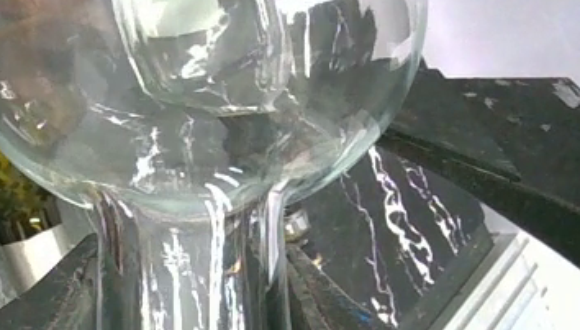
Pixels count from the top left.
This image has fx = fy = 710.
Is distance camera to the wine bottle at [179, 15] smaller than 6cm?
no

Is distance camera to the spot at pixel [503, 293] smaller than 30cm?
no

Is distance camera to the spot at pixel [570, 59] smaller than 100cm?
yes

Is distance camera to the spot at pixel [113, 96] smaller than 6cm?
no

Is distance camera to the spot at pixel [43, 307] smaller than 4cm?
no

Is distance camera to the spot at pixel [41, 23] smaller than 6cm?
no

